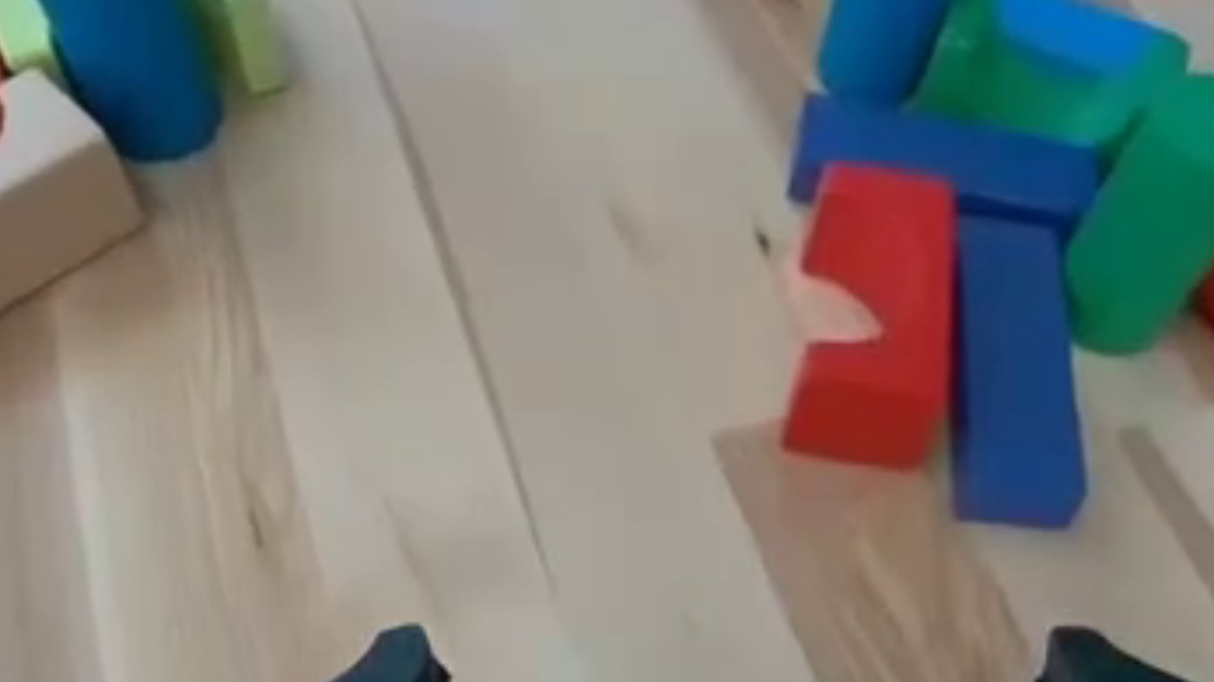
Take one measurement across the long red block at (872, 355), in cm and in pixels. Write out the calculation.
True size ~ 6.6 cm
Edge pixels: (861, 464), (892, 172)
Size in the image = sqrt((892 - 861)**2 + (464 - 172)**2) = 294 px
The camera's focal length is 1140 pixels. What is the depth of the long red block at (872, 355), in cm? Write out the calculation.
Depth = focal length * true size / size in the image = 1140 * 6.6 / 294 = 25.6 cm
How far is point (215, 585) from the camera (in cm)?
22.6
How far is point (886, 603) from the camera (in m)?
0.234
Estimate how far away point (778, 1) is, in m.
0.324
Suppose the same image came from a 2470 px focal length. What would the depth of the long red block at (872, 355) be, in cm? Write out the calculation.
Depth = focal length * true size / size in the image = 2470 * 6.6 / 294 = 55.4 cm
